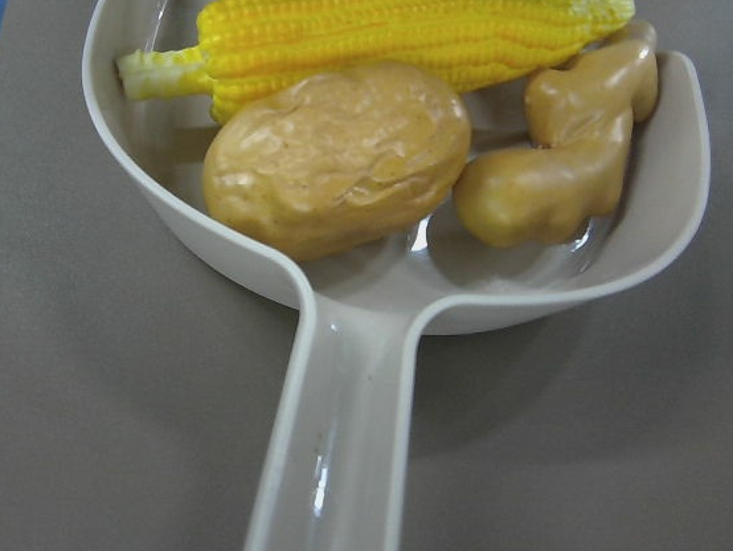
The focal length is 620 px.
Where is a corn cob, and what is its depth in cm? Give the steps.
Position in the image: (482, 28)
Edges: (119, 71), (632, 6)
Span in pixels = √((632 − 119)² + (71 − 6)²) = 517 px
Real span ≈ 20.1 cm
Depth = focal length × real span ÷ span in pixels = 620 × 20.1 ÷ 517 = 24.1 cm
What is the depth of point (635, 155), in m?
0.252
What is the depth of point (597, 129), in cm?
22.9
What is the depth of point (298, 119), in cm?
19.7
